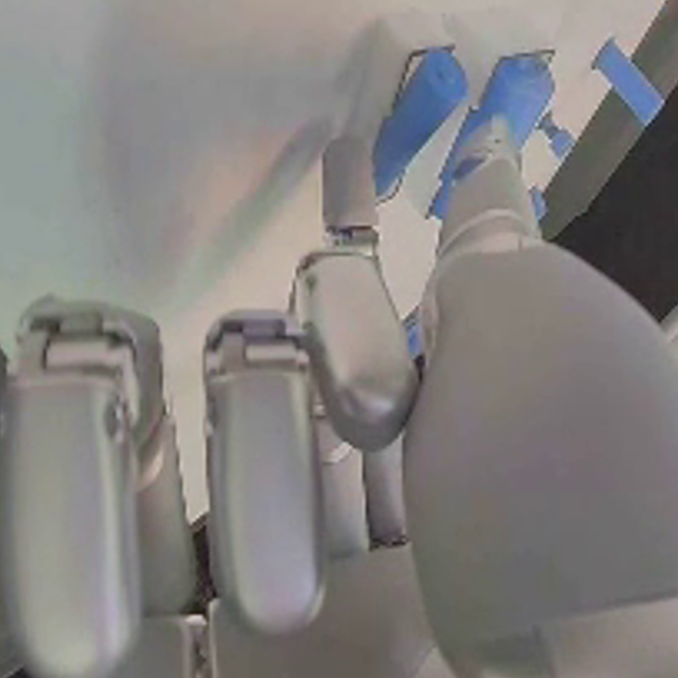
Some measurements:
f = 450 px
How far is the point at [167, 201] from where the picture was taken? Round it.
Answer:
Somewhere near 11 cm.
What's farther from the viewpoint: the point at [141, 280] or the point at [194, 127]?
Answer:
The point at [141, 280] is further away.
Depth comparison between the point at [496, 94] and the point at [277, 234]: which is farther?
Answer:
The farther one is the point at [277, 234].
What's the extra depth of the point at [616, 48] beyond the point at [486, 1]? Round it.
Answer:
Approximately 6 cm.
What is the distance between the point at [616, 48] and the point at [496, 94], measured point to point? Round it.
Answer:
I'd say 13 cm.
